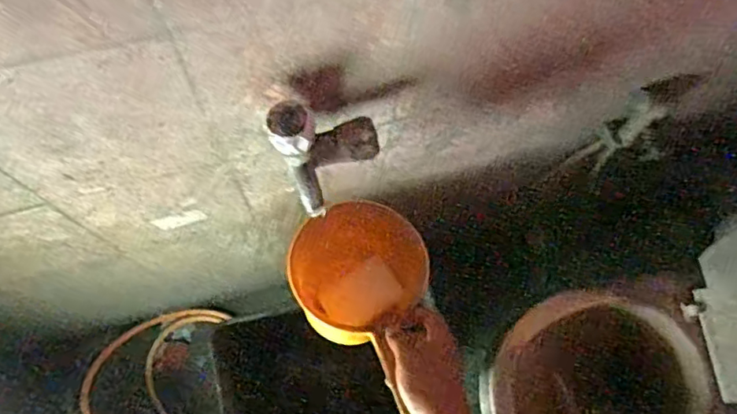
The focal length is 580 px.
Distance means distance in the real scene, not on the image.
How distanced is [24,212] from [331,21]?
0.41 meters

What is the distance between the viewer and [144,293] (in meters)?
1.20

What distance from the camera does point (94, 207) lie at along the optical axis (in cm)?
67.3

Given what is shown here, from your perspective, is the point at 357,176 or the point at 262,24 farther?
the point at 357,176

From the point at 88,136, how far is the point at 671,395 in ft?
3.25

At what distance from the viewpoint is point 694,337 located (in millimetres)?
985

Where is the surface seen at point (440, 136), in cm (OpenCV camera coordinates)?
(9.7, -9.5, 77.3)

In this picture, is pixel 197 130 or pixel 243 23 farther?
pixel 197 130

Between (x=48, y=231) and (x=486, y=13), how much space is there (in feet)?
1.83

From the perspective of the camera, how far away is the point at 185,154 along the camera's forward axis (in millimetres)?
609

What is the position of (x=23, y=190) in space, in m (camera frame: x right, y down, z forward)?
(-0.352, -0.017, 0.587)

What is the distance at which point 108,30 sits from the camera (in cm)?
40.4

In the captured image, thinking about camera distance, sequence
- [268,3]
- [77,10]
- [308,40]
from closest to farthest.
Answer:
[77,10] < [268,3] < [308,40]

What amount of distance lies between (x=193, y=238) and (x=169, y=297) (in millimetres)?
437

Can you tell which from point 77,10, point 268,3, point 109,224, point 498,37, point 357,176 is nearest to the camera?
point 77,10

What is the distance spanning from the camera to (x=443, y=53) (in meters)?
0.57

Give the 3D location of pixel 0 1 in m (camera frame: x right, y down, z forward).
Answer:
(-0.225, -0.125, 0.351)

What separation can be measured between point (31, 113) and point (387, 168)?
0.45 metres

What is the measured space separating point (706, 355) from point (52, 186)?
1005 millimetres

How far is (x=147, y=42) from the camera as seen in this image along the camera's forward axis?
0.43 m

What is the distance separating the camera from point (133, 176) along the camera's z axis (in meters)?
0.62

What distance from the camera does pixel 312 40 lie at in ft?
1.59

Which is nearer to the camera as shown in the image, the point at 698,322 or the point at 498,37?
the point at 498,37
